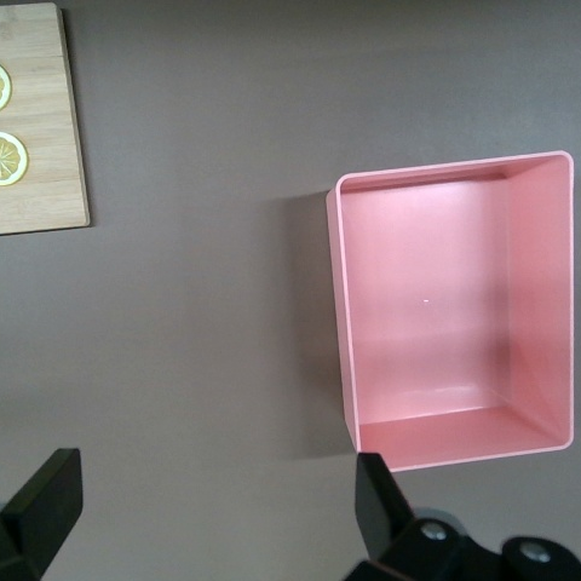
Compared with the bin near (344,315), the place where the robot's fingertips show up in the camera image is lower.
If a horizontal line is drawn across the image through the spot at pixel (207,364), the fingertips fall below it.
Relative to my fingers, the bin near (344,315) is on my right.
